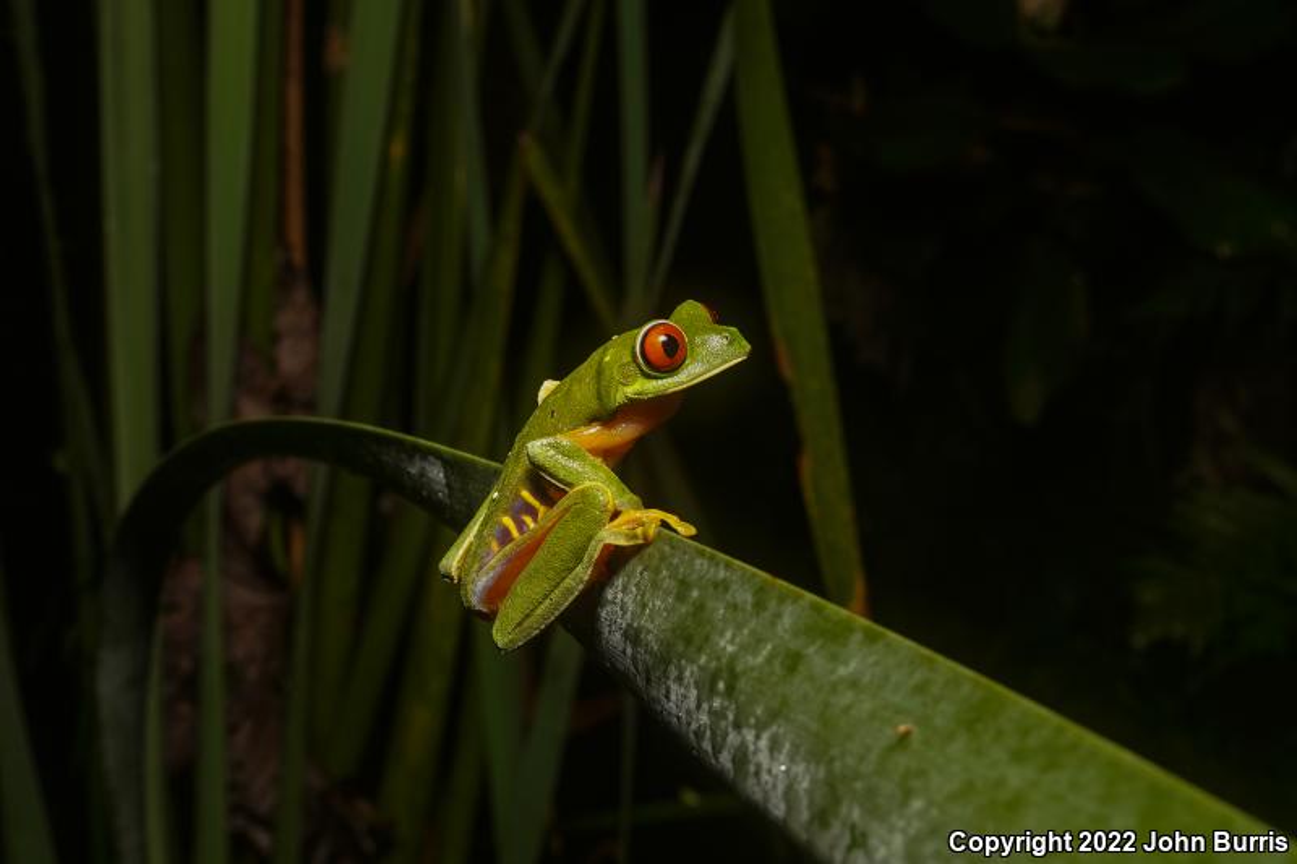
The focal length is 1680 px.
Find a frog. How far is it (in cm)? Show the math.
Pixel: (577, 475)
Edge pixels: (483, 615), (701, 303)
Apparent size = sqrt((701 - 483)^2 + (615 - 303)^2) = 381 px
True size ≈ 5.0 cm
Distance = focal length * true size / apparent size = 1680 * 5.0 / 381 = 22.0 cm
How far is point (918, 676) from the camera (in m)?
0.120
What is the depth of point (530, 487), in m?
0.224
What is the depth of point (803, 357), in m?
0.219
